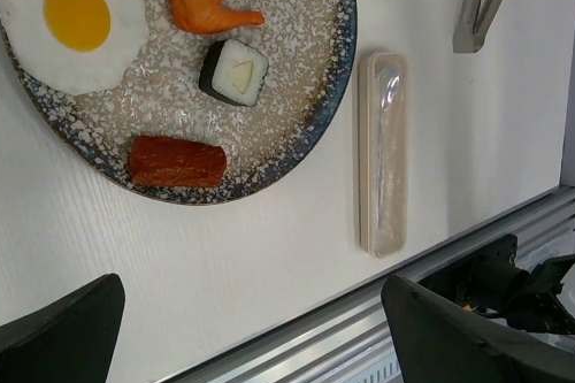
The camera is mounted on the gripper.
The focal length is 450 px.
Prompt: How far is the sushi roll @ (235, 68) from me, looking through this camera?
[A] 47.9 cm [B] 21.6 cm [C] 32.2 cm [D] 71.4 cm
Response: C

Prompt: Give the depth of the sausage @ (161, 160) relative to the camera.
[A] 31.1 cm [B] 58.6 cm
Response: A

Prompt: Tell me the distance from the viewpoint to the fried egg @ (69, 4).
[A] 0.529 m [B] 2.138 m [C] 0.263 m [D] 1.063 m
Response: C

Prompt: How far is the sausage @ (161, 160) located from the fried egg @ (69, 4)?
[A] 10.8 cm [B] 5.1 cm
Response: A

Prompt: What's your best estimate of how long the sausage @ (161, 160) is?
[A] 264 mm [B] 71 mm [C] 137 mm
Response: B

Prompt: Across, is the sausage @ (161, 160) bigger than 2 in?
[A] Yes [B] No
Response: B

